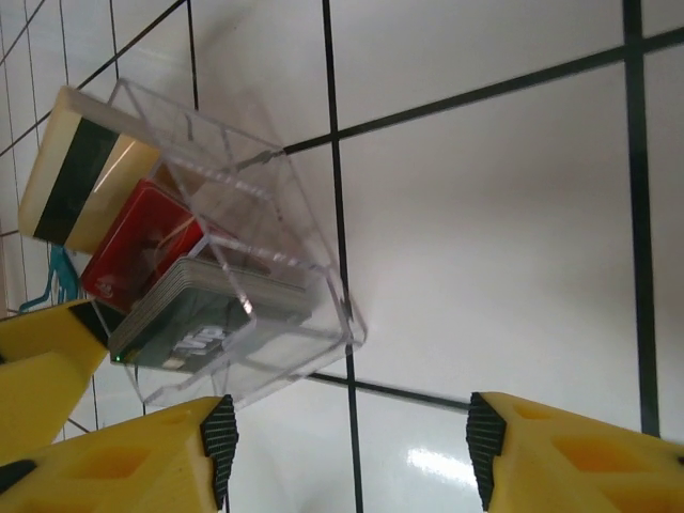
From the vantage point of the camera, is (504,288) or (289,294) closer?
(504,288)

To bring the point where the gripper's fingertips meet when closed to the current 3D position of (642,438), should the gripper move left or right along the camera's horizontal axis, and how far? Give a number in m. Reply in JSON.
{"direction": "right", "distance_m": 0.047}

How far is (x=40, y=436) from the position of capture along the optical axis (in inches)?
4.53

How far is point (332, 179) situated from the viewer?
0.171 metres

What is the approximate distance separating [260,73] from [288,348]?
0.127m

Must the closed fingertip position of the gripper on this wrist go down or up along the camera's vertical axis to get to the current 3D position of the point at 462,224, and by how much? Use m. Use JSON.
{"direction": "up", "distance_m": 0.046}

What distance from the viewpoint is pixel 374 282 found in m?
0.161

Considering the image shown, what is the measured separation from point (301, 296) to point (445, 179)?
7.8 centimetres

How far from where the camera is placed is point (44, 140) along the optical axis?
6.08 inches

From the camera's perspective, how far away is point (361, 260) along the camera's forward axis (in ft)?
0.540

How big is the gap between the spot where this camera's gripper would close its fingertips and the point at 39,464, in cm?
5.6

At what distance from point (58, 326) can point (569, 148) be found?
0.231 metres

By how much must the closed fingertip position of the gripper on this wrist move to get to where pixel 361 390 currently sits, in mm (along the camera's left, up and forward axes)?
(-6, -18, 76)

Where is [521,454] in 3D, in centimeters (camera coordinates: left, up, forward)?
(-2.9, -3.1, 6.7)

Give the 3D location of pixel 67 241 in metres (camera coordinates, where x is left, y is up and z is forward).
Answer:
(0.130, 0.009, 0.198)

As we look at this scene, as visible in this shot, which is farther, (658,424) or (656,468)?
(658,424)

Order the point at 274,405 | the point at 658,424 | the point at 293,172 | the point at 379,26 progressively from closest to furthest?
the point at 658,424 → the point at 379,26 → the point at 293,172 → the point at 274,405

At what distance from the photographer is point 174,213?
0.161 metres

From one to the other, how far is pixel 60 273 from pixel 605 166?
1.413 feet

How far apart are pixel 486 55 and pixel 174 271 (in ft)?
0.411

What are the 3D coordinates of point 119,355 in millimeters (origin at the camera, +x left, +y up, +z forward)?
(91, -38, 171)

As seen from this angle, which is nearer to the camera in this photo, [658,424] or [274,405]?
[658,424]

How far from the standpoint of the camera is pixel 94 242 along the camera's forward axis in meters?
0.200

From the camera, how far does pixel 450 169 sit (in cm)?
13.8

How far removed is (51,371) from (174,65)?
7.54 inches

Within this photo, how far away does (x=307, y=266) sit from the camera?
18.1 centimetres

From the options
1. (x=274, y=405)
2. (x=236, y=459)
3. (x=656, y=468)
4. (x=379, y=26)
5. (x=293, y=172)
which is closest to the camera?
(x=656, y=468)
